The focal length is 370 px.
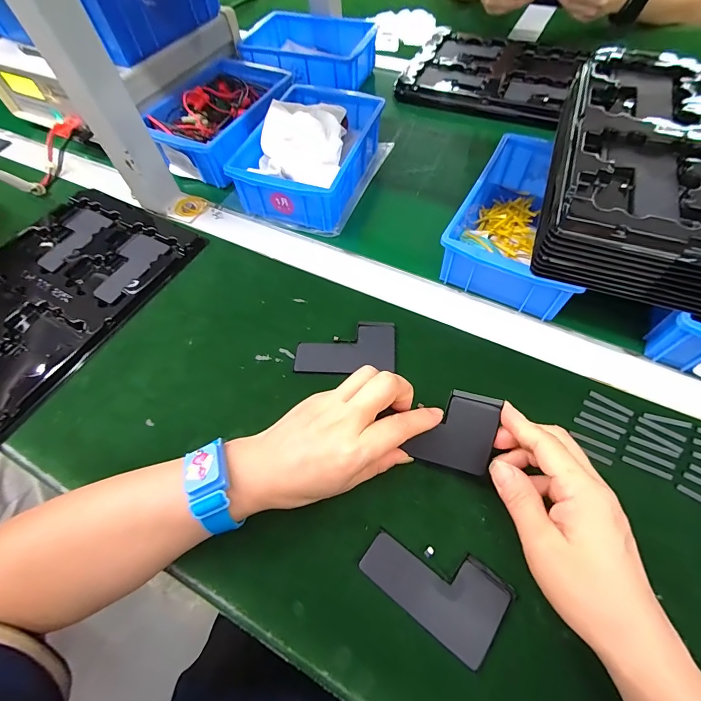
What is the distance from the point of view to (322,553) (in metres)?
0.273

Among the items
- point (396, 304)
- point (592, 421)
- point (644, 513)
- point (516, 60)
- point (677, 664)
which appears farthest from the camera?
point (516, 60)

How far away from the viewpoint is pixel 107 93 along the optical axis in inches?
14.12

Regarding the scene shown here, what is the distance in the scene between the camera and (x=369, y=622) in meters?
0.252

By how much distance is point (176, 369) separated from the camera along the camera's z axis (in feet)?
1.176

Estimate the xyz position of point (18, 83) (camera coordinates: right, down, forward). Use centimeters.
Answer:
(-46.7, -37.6, 51.8)

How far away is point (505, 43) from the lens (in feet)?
2.038

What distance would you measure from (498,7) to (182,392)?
31.34 inches

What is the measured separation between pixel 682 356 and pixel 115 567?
1.550 ft

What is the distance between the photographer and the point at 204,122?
512 mm

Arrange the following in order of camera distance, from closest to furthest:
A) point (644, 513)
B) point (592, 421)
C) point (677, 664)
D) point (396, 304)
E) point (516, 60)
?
point (677, 664) < point (644, 513) < point (592, 421) < point (396, 304) < point (516, 60)

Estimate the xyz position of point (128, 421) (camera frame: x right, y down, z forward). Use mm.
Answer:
(-202, 64, 334)

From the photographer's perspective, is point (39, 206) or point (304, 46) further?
point (304, 46)

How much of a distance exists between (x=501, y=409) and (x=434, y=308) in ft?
0.499

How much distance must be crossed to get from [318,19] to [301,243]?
425 mm

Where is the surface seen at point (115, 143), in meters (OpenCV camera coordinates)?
(-0.244, -0.215, 0.381)

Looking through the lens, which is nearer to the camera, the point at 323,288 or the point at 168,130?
the point at 323,288

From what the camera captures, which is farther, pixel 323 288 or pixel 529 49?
pixel 529 49

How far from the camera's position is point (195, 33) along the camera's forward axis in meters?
0.502

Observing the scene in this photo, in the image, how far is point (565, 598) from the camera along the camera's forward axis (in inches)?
7.70

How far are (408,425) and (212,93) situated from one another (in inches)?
21.11

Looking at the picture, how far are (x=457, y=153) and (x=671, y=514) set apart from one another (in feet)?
1.559

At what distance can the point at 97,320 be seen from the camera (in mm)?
378
